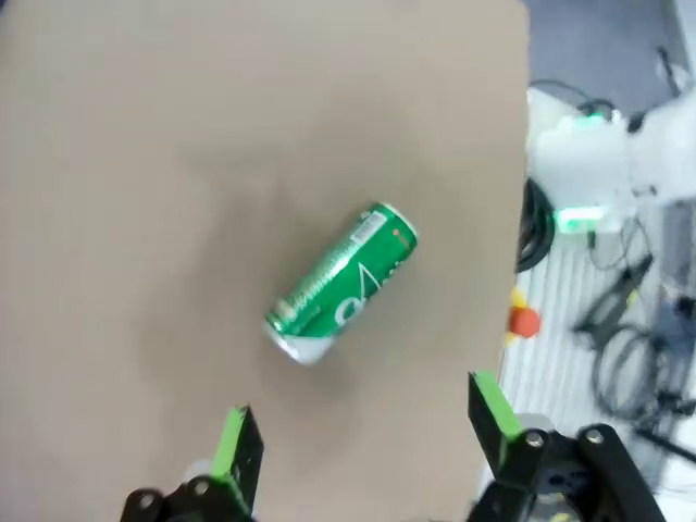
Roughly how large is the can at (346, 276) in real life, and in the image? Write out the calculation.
Physical span ≈ 13.5 cm
Edge pixels: (282, 348), (402, 215)
Span in the image = √((402 - 282)² + (348 - 215)²) = 179 px
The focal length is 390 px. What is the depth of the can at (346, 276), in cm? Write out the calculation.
Depth = focal length × physical span / span in the image = 390 × 13.5 / 179 = 29.4 cm
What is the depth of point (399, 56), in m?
0.34
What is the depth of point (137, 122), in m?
0.28
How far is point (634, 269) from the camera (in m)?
0.58
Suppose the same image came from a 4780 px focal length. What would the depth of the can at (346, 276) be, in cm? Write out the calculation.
Depth = focal length × physical span / span in the image = 4780 × 13.5 / 179 = 360.5 cm
